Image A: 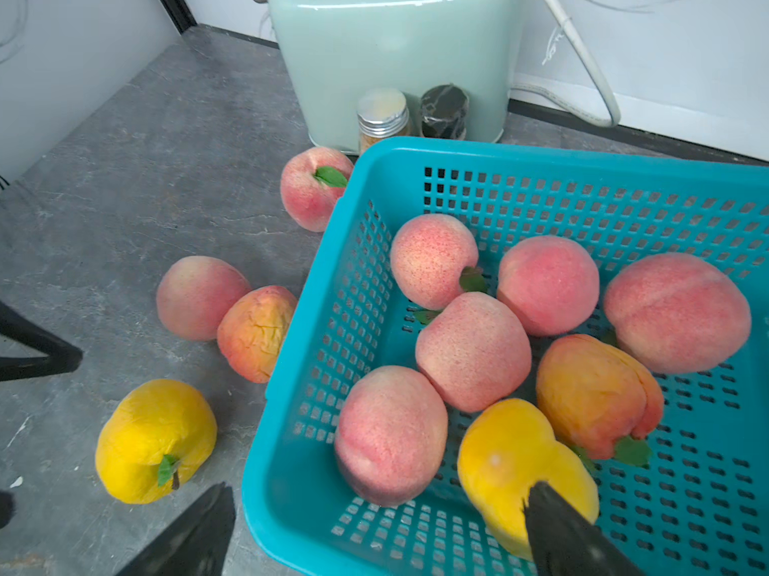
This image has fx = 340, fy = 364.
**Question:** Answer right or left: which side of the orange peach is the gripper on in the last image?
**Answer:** right

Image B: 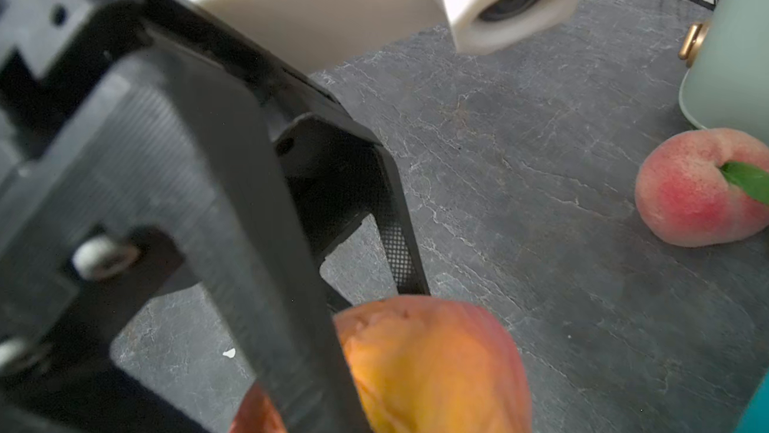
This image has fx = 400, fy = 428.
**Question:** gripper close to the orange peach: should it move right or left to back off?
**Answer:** left

